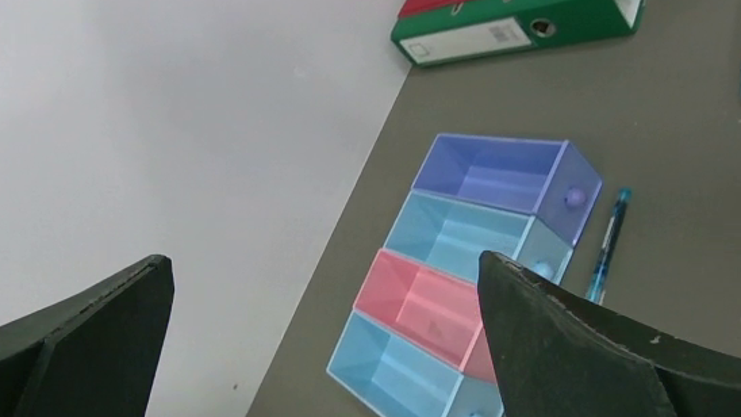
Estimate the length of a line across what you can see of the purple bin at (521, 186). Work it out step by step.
Real span ~ 18.1 cm
Edge pixels: (433, 144), (594, 202)
Span in the image = sqrt((594 - 433)**2 + (202 - 144)**2) = 171 px
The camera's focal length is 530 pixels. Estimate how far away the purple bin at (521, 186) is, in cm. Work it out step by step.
Depth = focal length * real span / span in the image = 530 * 18.1 / 171 = 56.1 cm
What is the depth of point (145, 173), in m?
0.63
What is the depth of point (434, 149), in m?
0.60
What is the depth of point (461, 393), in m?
0.44
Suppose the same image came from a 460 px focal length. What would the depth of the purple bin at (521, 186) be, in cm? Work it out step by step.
Depth = focal length * real span / span in the image = 460 * 18.1 / 171 = 48.7 cm
